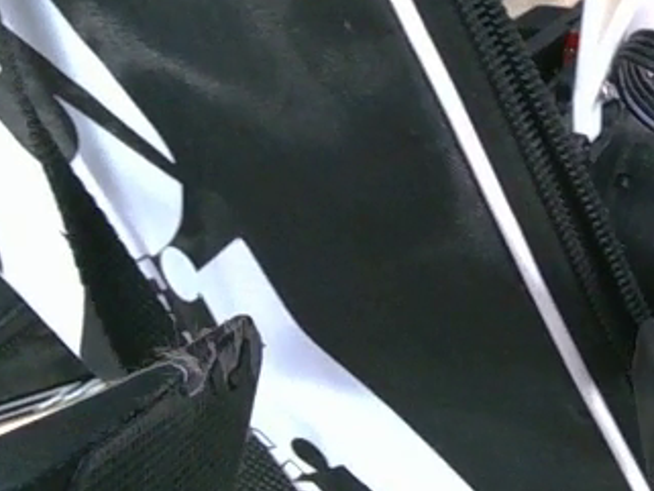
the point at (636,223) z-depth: 0.165 m
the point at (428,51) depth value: 0.141 m
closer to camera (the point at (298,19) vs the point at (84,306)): the point at (298,19)
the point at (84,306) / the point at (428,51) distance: 0.139 m
